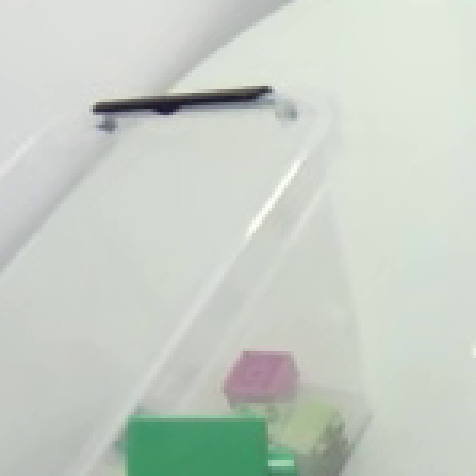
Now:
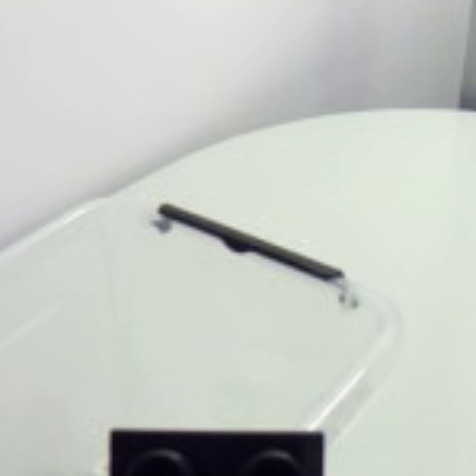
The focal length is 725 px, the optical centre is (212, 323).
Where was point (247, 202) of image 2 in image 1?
hidden
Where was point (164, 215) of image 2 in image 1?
[102, 113]
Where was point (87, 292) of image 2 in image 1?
[65, 215]
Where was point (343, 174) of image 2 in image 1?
[326, 40]
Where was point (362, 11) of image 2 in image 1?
out of view
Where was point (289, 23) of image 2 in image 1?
out of view
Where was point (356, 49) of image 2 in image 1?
out of view
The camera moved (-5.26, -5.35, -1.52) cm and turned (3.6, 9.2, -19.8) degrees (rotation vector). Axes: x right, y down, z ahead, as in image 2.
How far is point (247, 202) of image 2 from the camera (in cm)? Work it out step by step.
In image 1: hidden, so can't triangulate
Depth ≈ 73.7 cm
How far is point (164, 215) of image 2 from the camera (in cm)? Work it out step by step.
In image 1: (102, 113)
Lens distortion: too large to triangulate
Depth ≈ 36.9 cm
